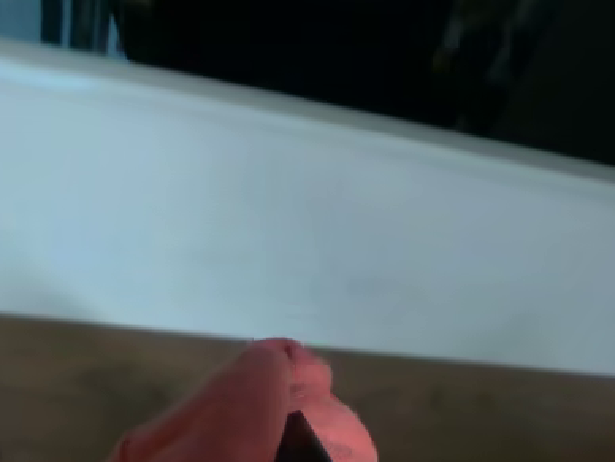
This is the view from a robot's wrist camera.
(1) What is the depth value of the spot at pixel (x=176, y=140)? Use cm.
Solution: 59.2 centimetres
(2) How far are the spot at pixel (x=176, y=140) and the spot at pixel (x=106, y=102) from each other? Use cm.
Solution: 8.7 centimetres
(3) Looking at this photo, would you say the spot at pixel (x=411, y=251) is nearer to the camera than the spot at pixel (x=106, y=102)?
Solution: no
(4) Which one is closer up, the spot at pixel (x=441, y=130) or the spot at pixel (x=530, y=338)?
Solution: the spot at pixel (x=441, y=130)
(5) If I'm looking through this camera, how far away is the spot at pixel (x=454, y=8)? Use cm.
Solution: 63.9 centimetres
(6) How far does the camera sit from the spot at pixel (x=606, y=261)? Use cm.
Solution: 83.9 centimetres
